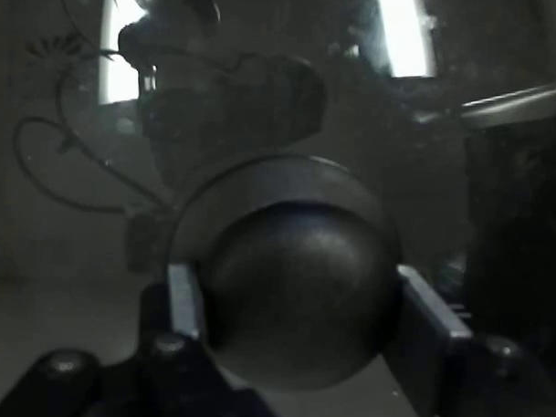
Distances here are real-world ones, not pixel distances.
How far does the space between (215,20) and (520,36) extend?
8.2 centimetres

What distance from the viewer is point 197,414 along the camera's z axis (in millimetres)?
97

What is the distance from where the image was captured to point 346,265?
150 mm

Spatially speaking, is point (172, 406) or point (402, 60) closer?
point (172, 406)

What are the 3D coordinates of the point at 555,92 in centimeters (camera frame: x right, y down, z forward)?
(7.4, -3.1, 20.1)

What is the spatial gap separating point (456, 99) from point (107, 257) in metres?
0.11

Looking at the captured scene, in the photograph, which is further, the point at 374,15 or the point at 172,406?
the point at 374,15

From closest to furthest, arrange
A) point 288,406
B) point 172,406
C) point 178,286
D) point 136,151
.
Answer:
point 172,406
point 178,286
point 136,151
point 288,406

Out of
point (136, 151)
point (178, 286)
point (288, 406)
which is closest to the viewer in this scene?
point (178, 286)

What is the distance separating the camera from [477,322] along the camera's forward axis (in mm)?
210

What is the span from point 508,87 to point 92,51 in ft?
0.38

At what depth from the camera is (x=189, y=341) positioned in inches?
4.91

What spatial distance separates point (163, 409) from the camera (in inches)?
4.09

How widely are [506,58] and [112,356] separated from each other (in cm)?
14.2

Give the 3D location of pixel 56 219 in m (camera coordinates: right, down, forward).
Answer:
(-0.065, 0.003, 0.189)

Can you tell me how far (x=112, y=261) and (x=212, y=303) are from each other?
2.23 inches

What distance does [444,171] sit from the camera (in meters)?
0.20

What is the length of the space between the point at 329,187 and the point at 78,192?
0.07m

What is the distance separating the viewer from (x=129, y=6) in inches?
7.04

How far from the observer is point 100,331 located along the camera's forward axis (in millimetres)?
200

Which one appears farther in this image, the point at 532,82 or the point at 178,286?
the point at 532,82

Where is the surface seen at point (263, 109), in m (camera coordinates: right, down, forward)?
(-0.005, -0.027, 0.189)

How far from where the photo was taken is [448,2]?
191 mm
